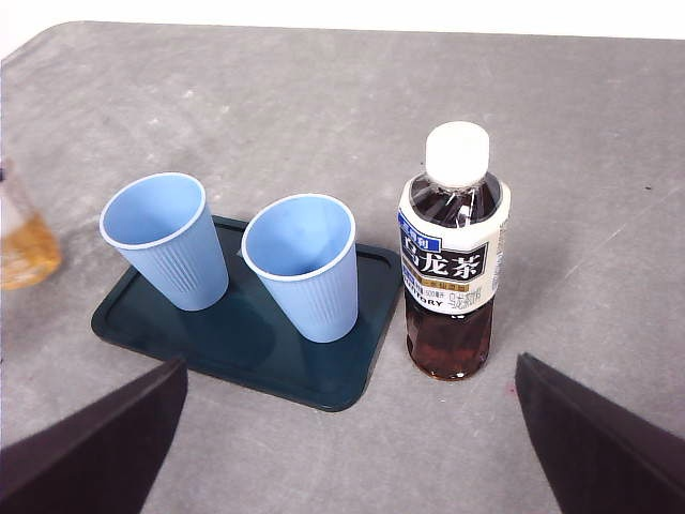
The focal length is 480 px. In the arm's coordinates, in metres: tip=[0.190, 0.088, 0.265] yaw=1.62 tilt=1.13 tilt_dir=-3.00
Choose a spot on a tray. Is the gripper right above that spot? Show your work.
Tray: at (194, 333)
Where the gripper would land: below the picture
Error right in the picture ≈ -0.183 m
Error up in the picture ≈ 0.179 m
Picture right, in the arm's axes = (cos(yaw), sin(yaw)) = (cos(1.62), sin(1.62)) = (-0.049, 0.999)
Picture up, in the arm's axes = (-sin(yaw), cos(yaw)) = (-0.999, -0.049)
Move = error right × picture right + error up × picture up = -0.183 × (-0.049, 0.999) + 0.179 × (-0.999, -0.049) = (-0.170, -0.192) m
New position = tip + move = (0.190, 0.088) + (-0.170, -0.192) = (0.020, -0.104) m
Distance to move = √((-0.170)² + (-0.192)²) = 0.256 m
Lined up (within 0.02 m)? 0.256 ≥ 0.02, so no
